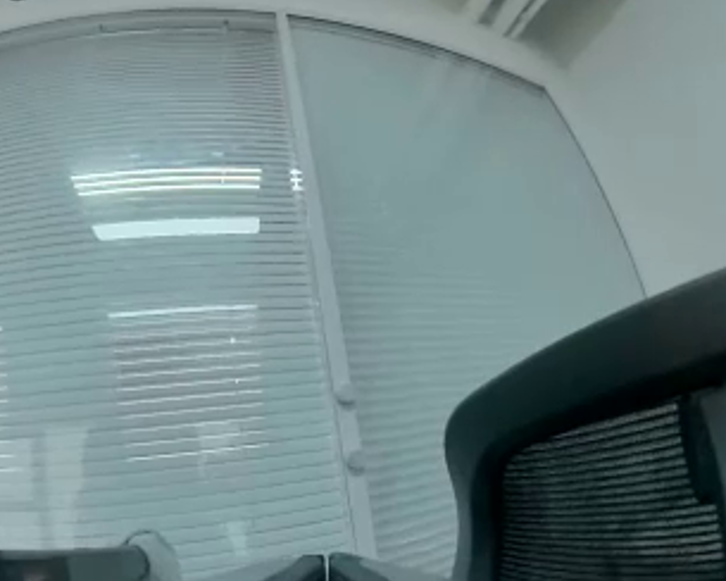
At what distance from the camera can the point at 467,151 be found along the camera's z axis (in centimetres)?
102.0

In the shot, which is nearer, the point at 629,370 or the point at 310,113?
the point at 629,370

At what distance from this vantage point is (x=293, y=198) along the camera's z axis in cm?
73.5

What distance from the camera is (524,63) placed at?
150.7cm

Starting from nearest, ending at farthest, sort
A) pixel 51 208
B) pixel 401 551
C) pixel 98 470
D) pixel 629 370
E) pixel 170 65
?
pixel 629 370 < pixel 98 470 < pixel 401 551 < pixel 51 208 < pixel 170 65

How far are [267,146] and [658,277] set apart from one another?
126.3 centimetres

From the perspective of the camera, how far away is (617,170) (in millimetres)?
1285

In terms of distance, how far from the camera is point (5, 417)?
38.2 cm

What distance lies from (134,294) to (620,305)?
1.239 metres

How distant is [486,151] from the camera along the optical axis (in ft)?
3.466

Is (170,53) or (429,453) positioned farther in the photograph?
(170,53)

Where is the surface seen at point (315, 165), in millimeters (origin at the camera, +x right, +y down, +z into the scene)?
(-101, -277, 794)

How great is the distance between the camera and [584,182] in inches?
47.97

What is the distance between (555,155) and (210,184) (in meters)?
1.140

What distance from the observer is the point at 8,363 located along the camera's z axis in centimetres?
41.9

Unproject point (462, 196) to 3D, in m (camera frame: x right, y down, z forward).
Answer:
(0.251, -0.241, 0.917)

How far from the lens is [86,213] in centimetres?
58.0

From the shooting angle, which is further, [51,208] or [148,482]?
[51,208]

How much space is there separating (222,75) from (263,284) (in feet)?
2.052

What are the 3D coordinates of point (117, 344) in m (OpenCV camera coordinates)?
(-0.391, 0.071, 0.499)

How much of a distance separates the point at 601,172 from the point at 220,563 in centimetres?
165.9

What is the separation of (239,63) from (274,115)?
9.48 inches

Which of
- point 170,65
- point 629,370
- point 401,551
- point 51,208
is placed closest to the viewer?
point 629,370
